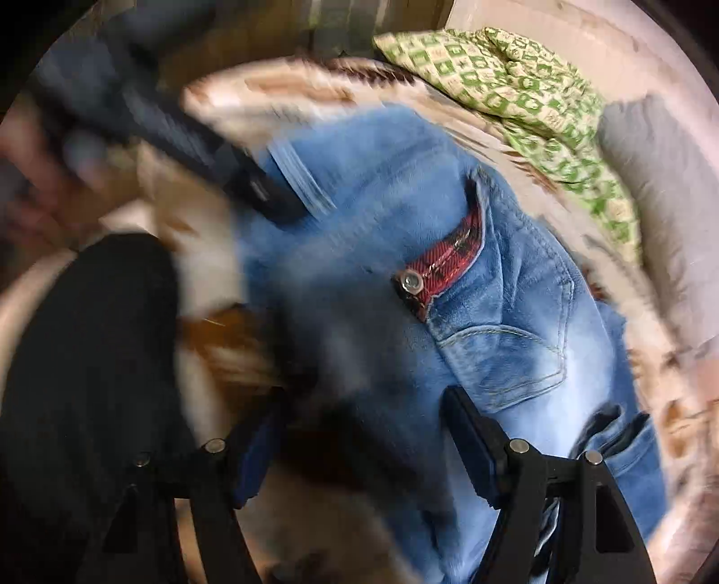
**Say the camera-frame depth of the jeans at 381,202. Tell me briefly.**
11.9 centimetres from the camera.

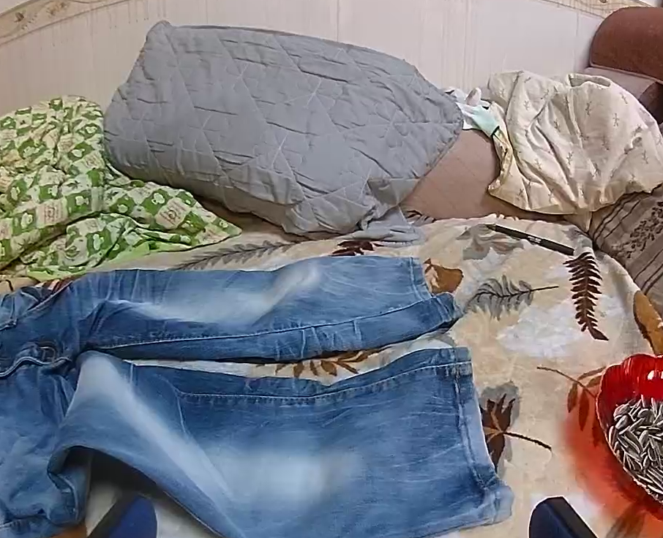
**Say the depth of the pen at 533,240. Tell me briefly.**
69.4 centimetres from the camera.

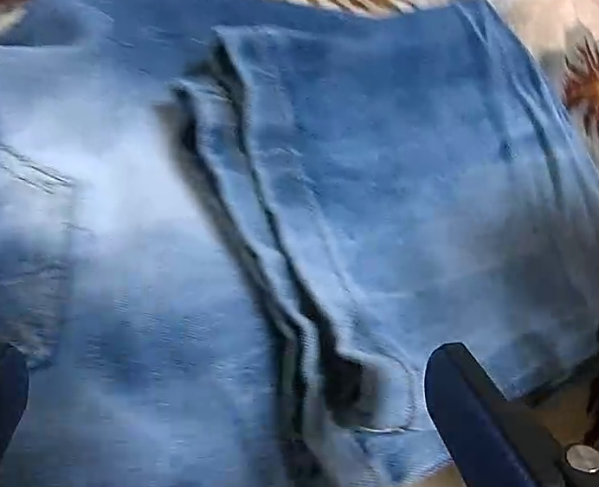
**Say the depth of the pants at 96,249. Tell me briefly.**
16.1 centimetres from the camera.

